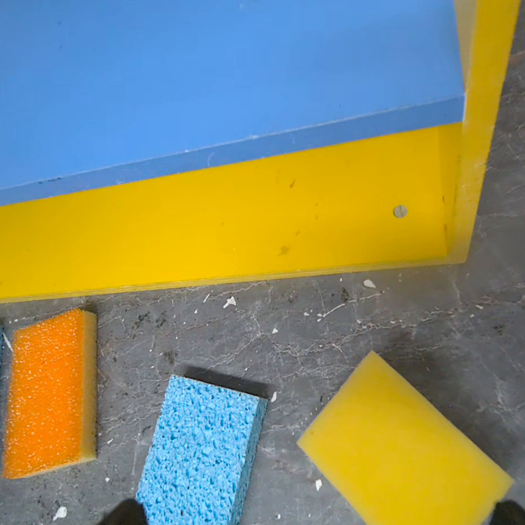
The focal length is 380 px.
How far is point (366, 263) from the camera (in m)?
0.271
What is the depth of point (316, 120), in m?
0.148
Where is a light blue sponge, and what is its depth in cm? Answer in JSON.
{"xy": [197, 470], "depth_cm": 25.8}
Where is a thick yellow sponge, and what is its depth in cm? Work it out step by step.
Pixel: (417, 479)
Opposite edges: (360, 515), (448, 421)
Size in pixels = sqrt((448 - 360)**2 + (515 - 421)**2) = 129 px
Actual size ~ 6.8 cm
Depth = focal length * actual size / size in pixels = 380 * 6.8 / 129 = 20.0 cm
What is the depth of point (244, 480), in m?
0.255
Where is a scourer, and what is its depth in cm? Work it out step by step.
Pixel: (53, 375)
Opposite edges: (49, 470), (50, 319)
Size in pixels = sqrt((50 - 49)**2 + (470 - 319)**2) = 151 px
Actual size ~ 11.4 cm
Depth = focal length * actual size / size in pixels = 380 * 11.4 / 151 = 28.7 cm
